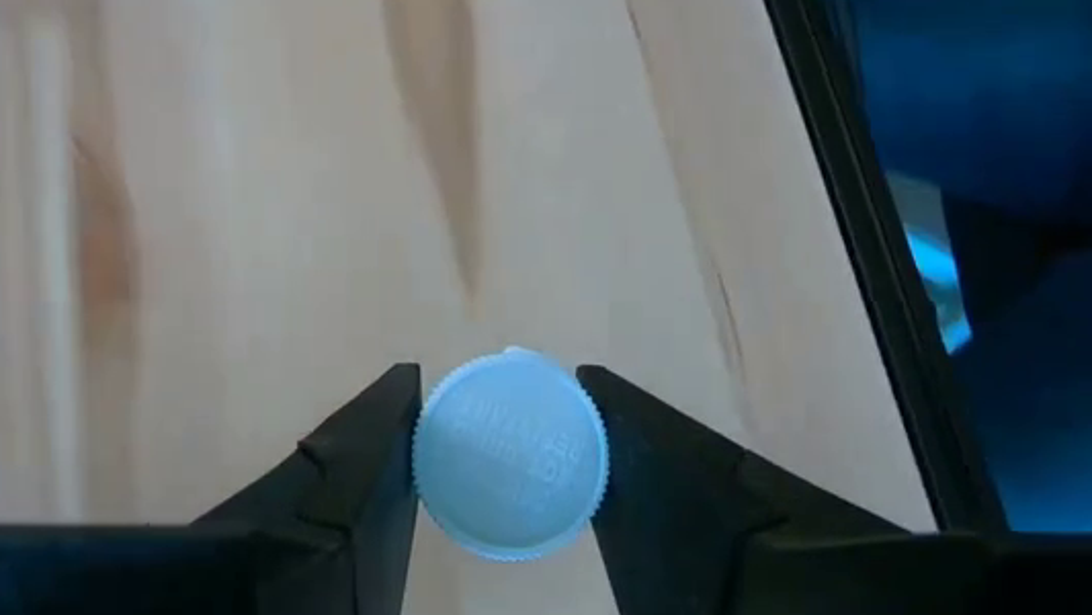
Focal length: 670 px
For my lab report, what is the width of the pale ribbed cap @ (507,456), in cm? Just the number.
2.6
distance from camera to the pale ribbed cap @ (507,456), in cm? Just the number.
8.5
